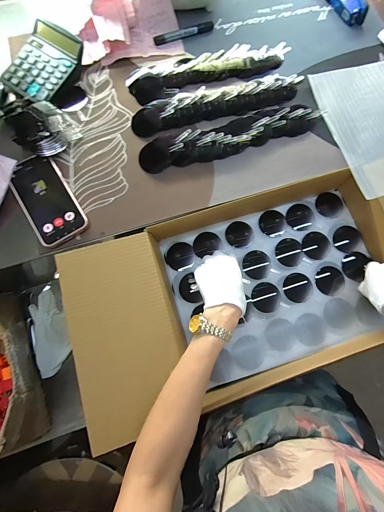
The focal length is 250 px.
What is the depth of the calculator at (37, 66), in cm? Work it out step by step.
Opposite edges: (69, 32), (26, 100)
Physical span parallel to the image plane: about 15.2 cm
Apparent span = sqrt((69 - 26)^2 + (100 - 32)^2) = 80 px
Depth = focal length * physical span / apparent span = 250 * 15.2 / 80 = 47.5 cm
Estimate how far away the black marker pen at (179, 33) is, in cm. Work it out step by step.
Opposite edges: (153, 41), (213, 25)
Physical span parallel to the image plane: about 13.1 cm
Apparent span = sqrt((213 - 153)^2 + (41 - 25)^2) = 62 px
Depth = focal length * physical span / apparent span = 250 * 13.1 / 62 = 52.8 cm
